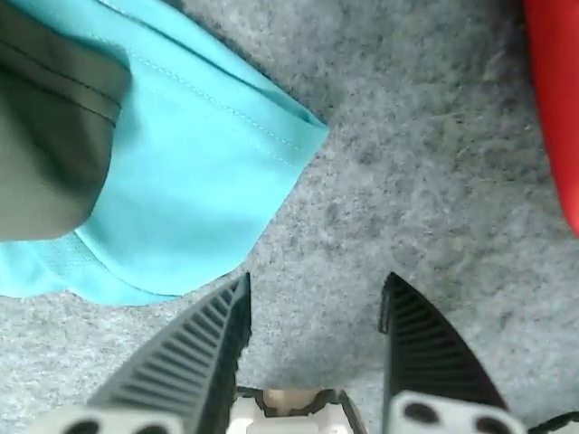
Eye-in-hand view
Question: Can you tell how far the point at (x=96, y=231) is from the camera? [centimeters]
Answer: About 15.4 centimeters

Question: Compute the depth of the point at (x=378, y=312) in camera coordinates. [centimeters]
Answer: About 21.2 centimeters

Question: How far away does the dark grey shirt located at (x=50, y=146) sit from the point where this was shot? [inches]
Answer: About 4.7 inches

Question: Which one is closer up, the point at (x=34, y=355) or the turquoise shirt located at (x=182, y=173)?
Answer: The turquoise shirt located at (x=182, y=173)

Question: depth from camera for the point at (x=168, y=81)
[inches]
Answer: About 5.5 inches

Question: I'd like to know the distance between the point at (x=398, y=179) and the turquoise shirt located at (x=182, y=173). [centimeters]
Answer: About 8.7 centimeters

